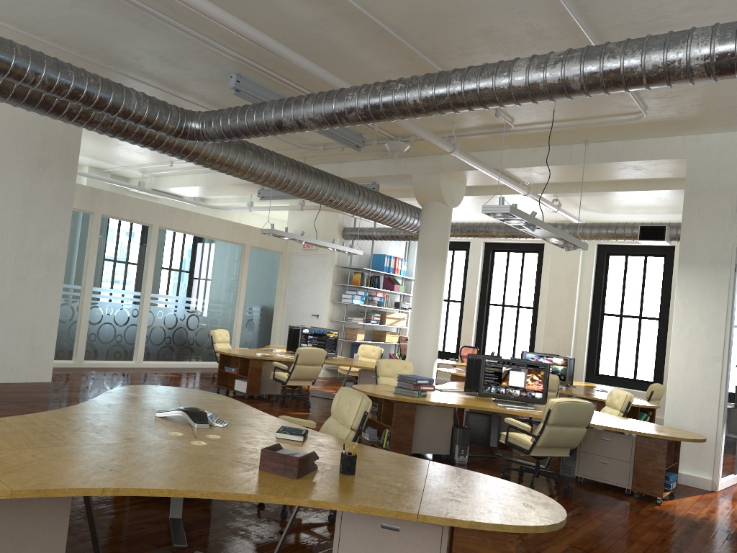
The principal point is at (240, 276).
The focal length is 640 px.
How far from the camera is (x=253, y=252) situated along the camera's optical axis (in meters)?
16.0

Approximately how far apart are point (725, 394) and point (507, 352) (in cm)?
1508

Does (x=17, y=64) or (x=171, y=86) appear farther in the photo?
(x=171, y=86)

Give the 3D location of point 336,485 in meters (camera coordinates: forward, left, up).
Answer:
(3.34, -0.50, -1.10)

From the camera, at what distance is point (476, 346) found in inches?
672

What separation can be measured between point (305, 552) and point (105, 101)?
14.8 feet

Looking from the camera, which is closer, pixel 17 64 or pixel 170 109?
pixel 17 64

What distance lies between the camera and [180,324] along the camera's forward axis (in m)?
14.3

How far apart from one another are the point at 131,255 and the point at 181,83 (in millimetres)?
5399

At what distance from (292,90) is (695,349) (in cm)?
604

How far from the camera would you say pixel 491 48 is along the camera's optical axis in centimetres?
640

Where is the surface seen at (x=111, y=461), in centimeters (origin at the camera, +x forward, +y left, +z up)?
(332, 67, -96)

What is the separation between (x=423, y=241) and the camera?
10989 millimetres

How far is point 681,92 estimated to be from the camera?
6.95 m

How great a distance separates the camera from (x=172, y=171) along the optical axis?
47.8 feet

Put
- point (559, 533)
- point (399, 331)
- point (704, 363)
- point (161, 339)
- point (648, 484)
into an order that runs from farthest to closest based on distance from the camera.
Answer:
point (399, 331) > point (161, 339) > point (704, 363) > point (648, 484) > point (559, 533)

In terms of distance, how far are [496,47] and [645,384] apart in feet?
37.3

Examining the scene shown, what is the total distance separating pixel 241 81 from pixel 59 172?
373cm

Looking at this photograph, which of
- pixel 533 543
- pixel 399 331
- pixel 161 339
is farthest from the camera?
pixel 399 331

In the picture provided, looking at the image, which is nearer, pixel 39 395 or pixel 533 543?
pixel 533 543

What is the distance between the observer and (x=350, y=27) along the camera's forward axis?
20.6 feet

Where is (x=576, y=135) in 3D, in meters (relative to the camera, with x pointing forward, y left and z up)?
(8.84, -4.64, 1.95)

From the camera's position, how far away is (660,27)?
5597mm
